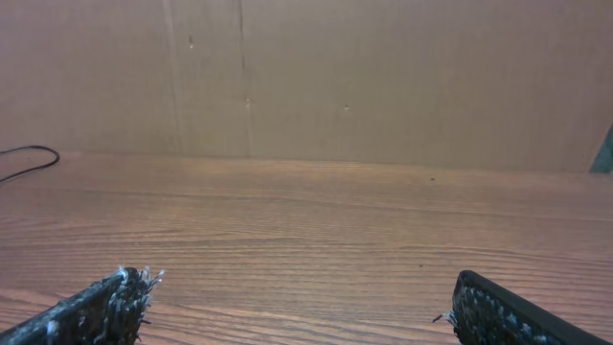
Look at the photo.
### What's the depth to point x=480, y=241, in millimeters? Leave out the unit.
405

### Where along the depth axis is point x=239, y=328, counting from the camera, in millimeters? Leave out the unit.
289

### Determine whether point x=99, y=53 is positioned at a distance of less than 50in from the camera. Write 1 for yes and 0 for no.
1

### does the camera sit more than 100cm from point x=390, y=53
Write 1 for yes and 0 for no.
0

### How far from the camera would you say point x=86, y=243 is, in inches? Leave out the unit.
15.7

